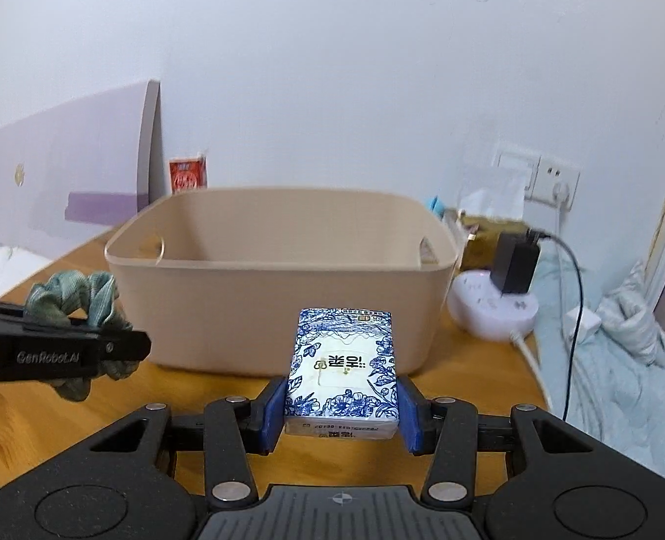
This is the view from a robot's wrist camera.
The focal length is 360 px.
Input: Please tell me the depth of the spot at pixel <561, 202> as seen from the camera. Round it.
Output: About 61 cm
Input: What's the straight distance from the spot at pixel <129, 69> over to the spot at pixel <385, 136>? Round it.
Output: About 73 cm
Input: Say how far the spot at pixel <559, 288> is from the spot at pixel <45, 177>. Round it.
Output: About 147 cm
